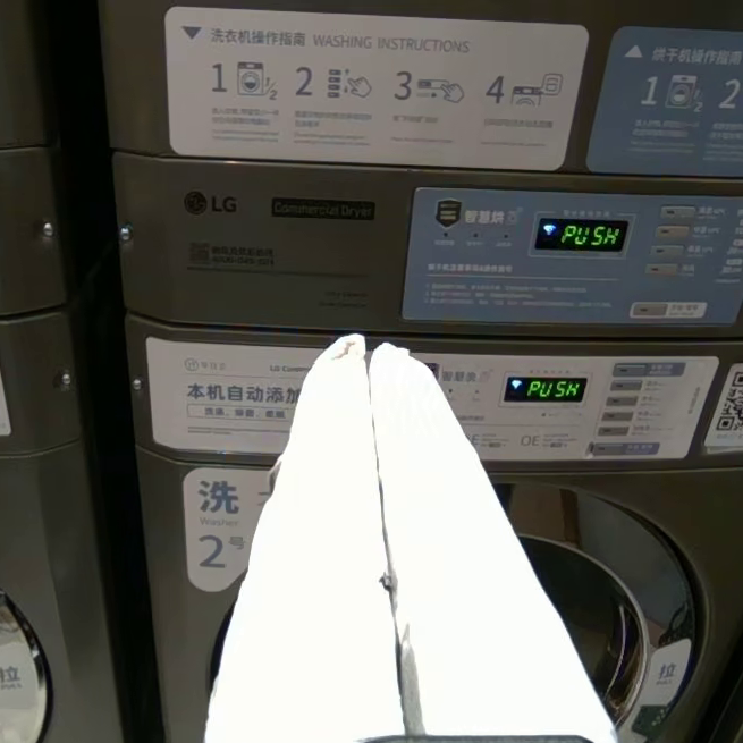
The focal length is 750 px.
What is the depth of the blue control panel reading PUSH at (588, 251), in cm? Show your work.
Physical size ≈ 10.2 cm
Endpoints: (586, 322), (590, 194)
Size in the image = √((590 − 586)² + (322 − 194)²) = 128 px
Distance from the camera = focal length × physical size ÷ size in the image = 750 × 10.2 ÷ 128 = 59.8 cm
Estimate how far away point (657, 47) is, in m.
0.502
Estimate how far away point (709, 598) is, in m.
0.790
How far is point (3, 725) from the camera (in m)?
0.840
